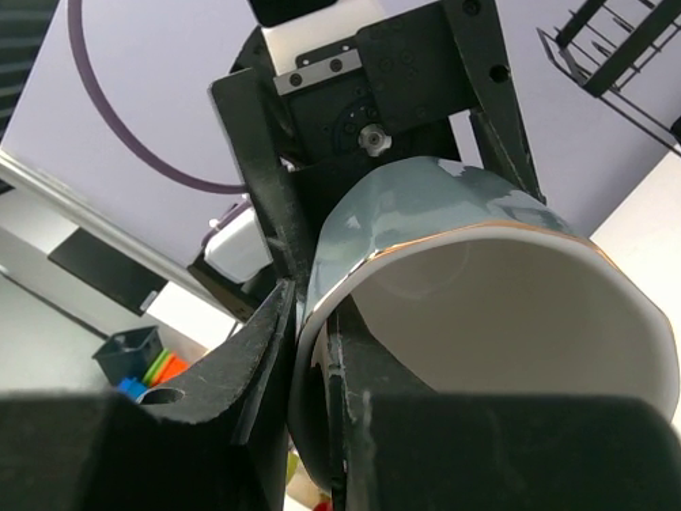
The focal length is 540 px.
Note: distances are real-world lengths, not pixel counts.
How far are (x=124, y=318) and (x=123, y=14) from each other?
2.441 metres

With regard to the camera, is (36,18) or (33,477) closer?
(33,477)

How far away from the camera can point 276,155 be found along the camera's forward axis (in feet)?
0.712

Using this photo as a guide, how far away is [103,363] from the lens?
8.662 feet

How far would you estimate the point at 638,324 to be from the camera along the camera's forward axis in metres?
0.130

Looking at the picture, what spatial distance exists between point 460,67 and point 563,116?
2.016 ft

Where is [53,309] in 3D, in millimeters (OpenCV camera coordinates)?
(-1573, 294, 2902)

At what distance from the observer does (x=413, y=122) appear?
238 millimetres

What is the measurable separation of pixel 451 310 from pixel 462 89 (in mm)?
101

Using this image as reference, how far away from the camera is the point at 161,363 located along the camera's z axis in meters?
2.630

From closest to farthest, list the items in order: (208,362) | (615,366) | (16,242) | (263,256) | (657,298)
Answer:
1. (208,362)
2. (615,366)
3. (263,256)
4. (657,298)
5. (16,242)

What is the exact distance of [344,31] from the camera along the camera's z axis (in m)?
0.251

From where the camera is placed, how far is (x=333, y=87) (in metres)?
0.248

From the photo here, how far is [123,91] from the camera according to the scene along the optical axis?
792 millimetres

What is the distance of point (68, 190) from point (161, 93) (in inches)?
9.33

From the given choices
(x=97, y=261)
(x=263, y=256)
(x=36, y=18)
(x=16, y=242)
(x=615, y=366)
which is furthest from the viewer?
(x=16, y=242)

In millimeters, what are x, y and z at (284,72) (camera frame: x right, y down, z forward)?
(-26, -86, 245)

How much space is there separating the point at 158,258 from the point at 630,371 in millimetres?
825

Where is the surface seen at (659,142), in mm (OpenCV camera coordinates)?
(458, -163, 759)

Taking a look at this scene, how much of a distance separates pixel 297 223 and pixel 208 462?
6.01 inches

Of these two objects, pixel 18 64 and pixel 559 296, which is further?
pixel 18 64

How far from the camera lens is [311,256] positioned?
0.198 meters

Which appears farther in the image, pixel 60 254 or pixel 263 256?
pixel 60 254
